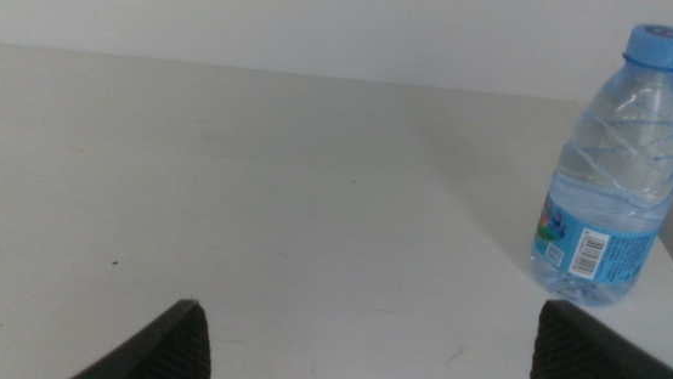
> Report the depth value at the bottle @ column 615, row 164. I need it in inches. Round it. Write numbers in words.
twelve inches
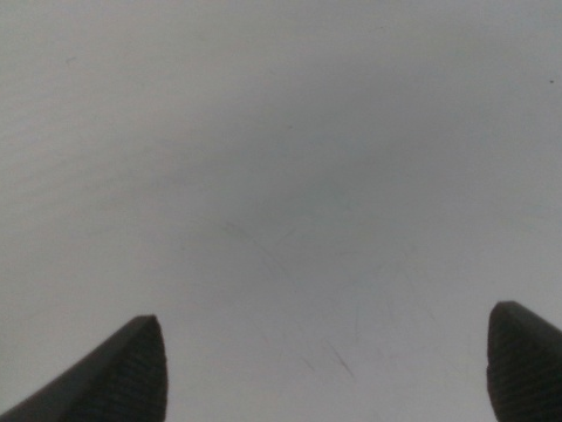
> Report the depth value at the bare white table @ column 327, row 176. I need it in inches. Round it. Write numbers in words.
sixteen inches
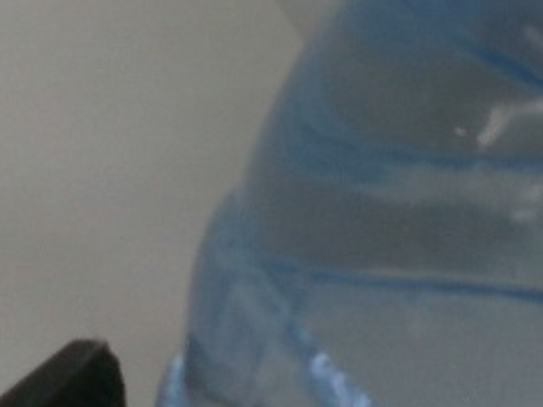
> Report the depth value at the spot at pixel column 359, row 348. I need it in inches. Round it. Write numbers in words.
ten inches
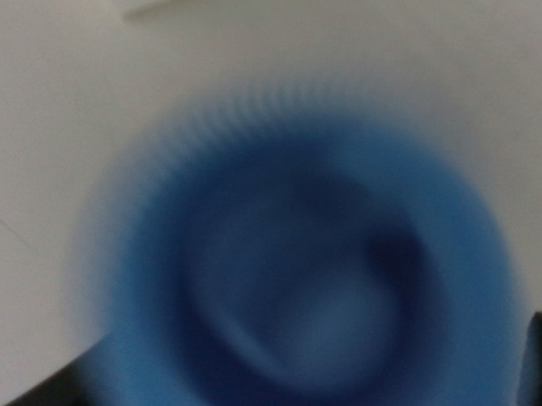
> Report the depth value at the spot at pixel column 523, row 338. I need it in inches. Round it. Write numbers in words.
eight inches
